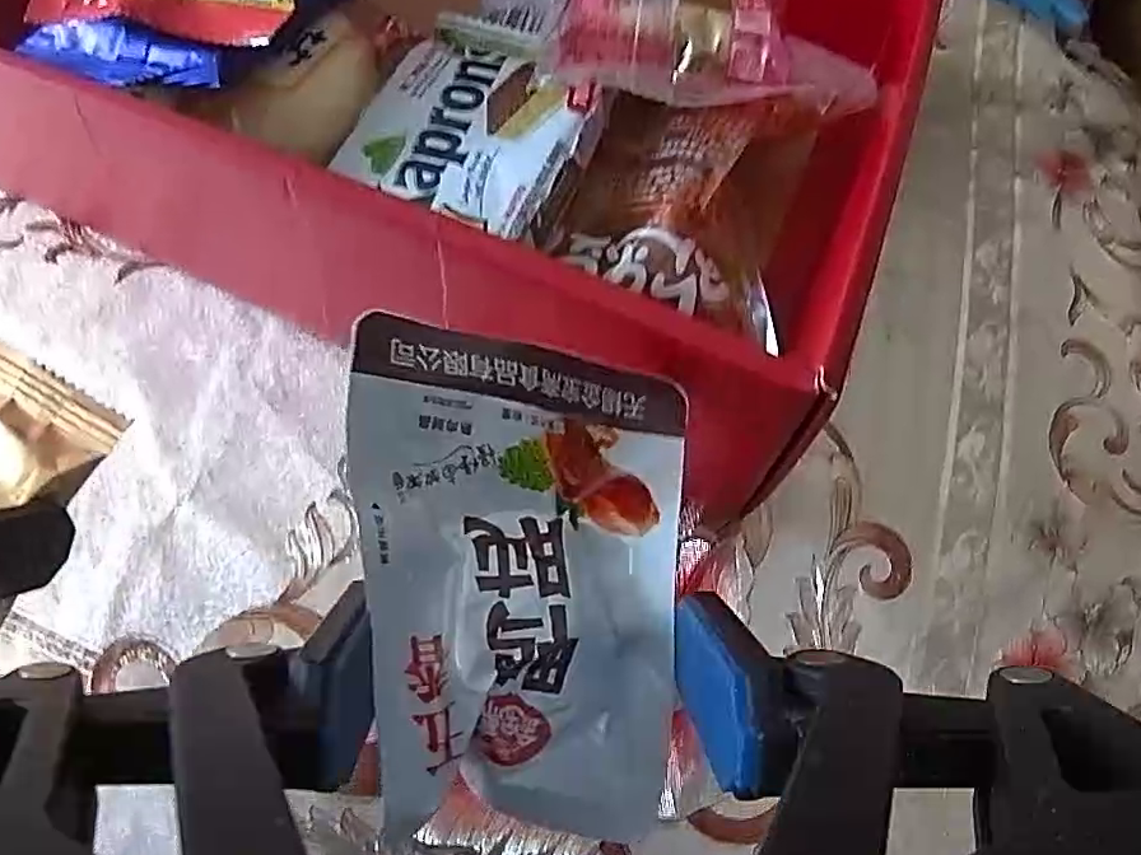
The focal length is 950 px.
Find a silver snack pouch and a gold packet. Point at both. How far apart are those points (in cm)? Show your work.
Silver snack pouch: pixel (522, 601), depth ≈ 13.6 cm
Gold packet: pixel (7, 442), depth ≈ 17.6 cm
Gap across the image ≈ 11.0 cm
Depth gap = 17.6 - 13.6 = 4.0 cm
Total distance = √(gap across the image² + depth gap²) = √(11.0² + 4.0²) = 11.7 cm
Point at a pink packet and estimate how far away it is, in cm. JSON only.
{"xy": [675, 9], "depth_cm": 22.1}
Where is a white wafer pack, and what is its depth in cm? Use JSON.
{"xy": [471, 143], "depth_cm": 22.8}
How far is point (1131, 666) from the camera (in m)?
0.21
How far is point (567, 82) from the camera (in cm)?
23.3
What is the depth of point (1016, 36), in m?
0.31
